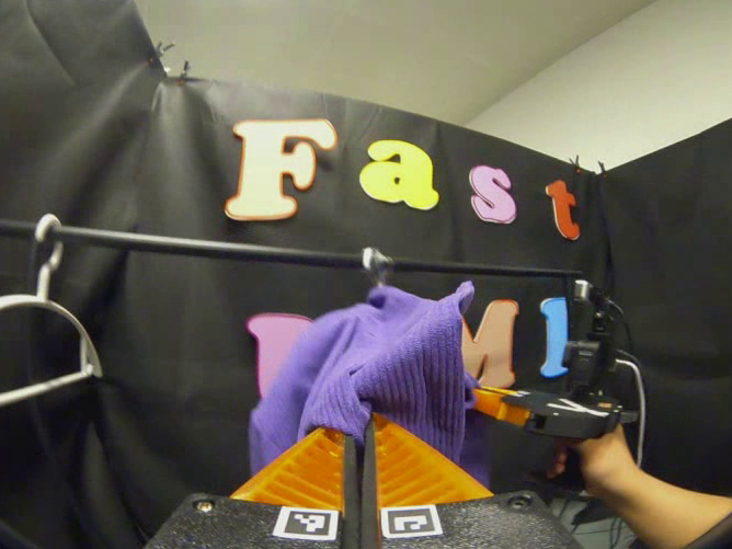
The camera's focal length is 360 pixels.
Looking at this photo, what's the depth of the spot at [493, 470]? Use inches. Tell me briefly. Seen from the camera, the spot at [493, 470] lies at a depth of 28.2 in.
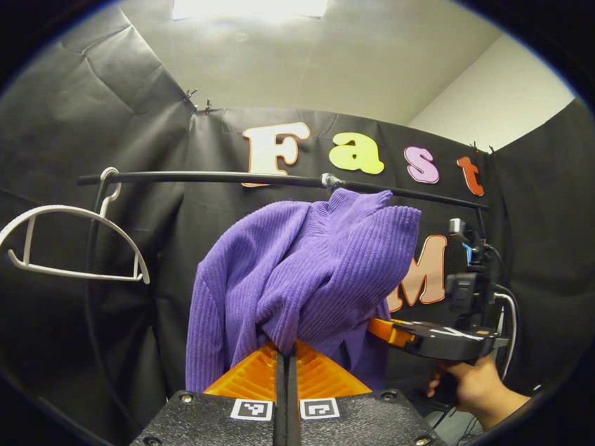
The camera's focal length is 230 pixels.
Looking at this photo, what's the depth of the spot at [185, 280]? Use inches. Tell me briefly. Seen from the camera, the spot at [185, 280] lies at a depth of 22.1 in.
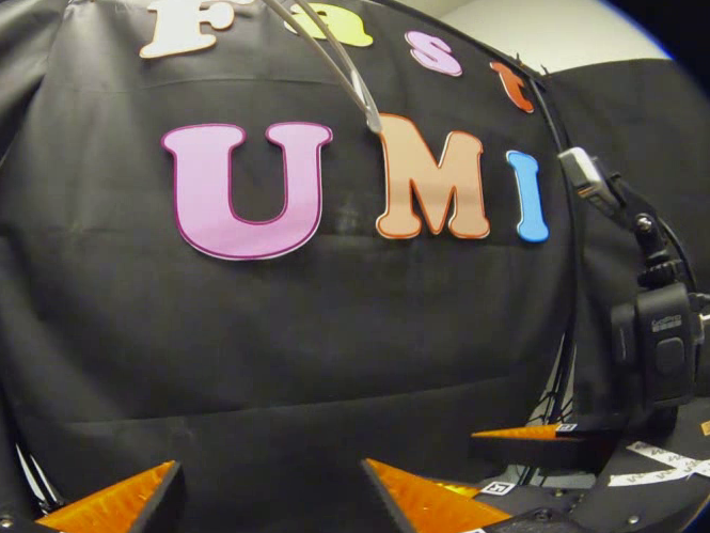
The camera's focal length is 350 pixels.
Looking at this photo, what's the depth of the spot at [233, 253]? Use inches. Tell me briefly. Seen from the camera, the spot at [233, 253] lies at a depth of 19.5 in.
